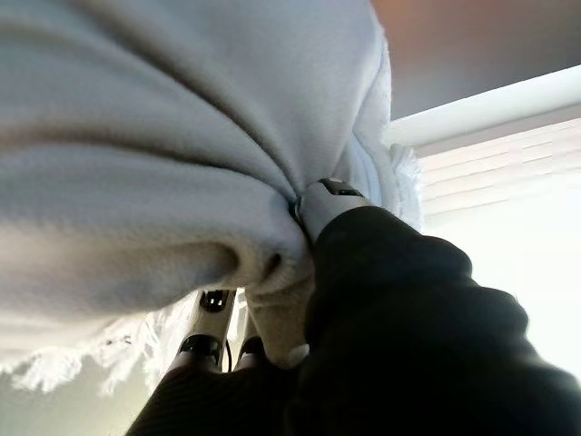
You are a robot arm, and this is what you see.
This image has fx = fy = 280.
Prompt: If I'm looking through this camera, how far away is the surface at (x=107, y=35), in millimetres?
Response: 71 millimetres

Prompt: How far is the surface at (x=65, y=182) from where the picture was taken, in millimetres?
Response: 66 millimetres

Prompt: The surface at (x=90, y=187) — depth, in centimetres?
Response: 7 centimetres

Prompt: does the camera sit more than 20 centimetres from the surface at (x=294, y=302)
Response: No

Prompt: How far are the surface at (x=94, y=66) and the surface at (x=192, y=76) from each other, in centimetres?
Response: 2 centimetres

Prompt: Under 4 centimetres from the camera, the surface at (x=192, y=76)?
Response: No

